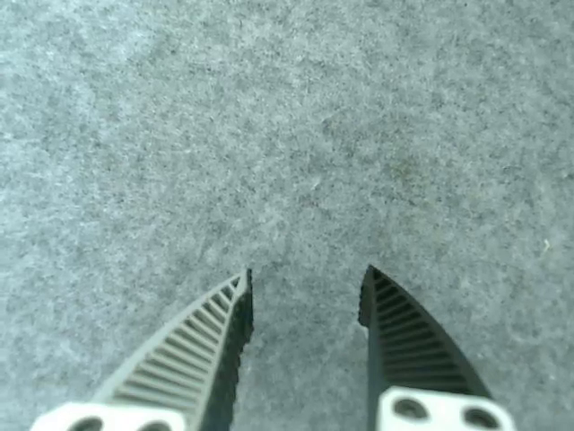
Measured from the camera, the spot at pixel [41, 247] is thirteen centimetres away.
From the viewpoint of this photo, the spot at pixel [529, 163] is seventeen centimetres away.
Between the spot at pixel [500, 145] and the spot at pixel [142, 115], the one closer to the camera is the spot at pixel [142, 115].
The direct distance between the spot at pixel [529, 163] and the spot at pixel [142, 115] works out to sixteen centimetres.
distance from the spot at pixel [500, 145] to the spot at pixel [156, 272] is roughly fifteen centimetres
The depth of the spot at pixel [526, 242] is seventeen centimetres.
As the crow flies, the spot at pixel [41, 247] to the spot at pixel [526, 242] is eighteen centimetres.
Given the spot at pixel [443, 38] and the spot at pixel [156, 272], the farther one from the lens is the spot at pixel [443, 38].
